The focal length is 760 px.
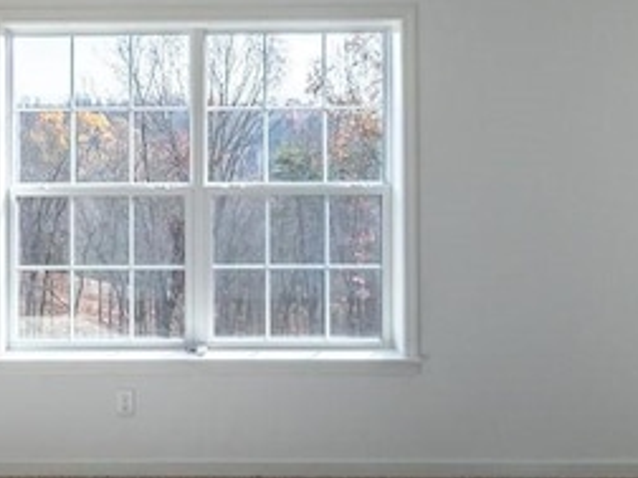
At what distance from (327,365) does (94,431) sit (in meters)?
1.06

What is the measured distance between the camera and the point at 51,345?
3387mm

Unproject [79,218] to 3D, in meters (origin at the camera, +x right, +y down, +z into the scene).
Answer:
(-1.11, -0.09, 3.38)

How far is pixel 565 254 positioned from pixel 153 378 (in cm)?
188

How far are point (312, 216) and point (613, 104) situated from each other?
1382 mm

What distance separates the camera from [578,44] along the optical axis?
3543 millimetres

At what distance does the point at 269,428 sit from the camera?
3452mm

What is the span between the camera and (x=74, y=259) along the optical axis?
3.39 meters

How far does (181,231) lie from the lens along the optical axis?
11.3ft

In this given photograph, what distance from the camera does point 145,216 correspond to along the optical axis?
3.42 meters

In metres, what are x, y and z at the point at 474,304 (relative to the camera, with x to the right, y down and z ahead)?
(0.64, 0.27, 3.58)

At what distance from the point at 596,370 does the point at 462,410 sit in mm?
604

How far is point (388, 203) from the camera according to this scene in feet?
11.8

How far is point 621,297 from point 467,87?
1.13m

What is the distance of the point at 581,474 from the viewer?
369cm

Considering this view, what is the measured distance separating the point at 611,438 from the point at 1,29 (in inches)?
127

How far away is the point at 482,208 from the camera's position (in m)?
3.55

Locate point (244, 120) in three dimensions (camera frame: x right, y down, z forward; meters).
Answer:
(-0.35, -0.55, 3.48)
